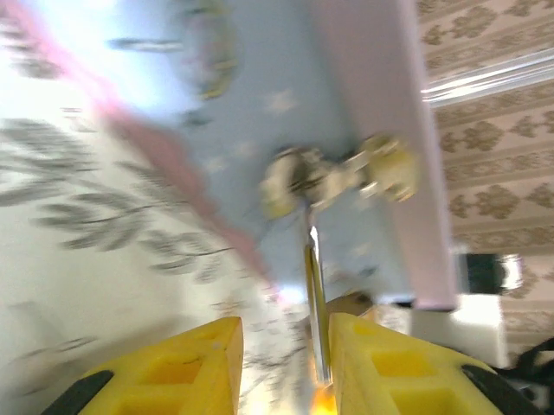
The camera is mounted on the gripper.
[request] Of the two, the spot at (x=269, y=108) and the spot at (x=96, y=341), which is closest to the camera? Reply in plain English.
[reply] The spot at (x=96, y=341).
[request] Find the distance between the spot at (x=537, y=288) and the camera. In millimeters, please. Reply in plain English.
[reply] Estimated at 553 millimetres.
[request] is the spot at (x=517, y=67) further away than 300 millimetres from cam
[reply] Yes.
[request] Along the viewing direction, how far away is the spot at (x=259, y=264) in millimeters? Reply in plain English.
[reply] About 145 millimetres.
